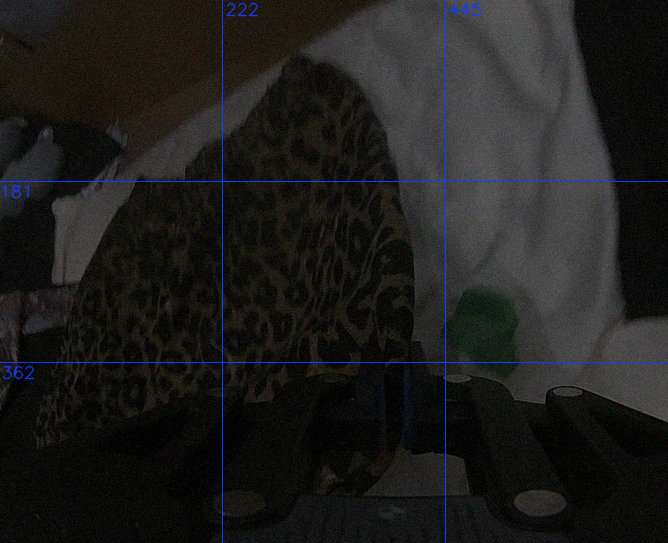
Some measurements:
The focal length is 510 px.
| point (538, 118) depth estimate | 10.1 in |
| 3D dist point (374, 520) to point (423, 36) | 13.8 in |
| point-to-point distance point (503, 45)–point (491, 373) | 7.8 in |
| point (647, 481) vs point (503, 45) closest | Point (647, 481) |
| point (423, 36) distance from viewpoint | 13.4 in |
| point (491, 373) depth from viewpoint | 9.3 in |
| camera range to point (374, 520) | 2.3 in |
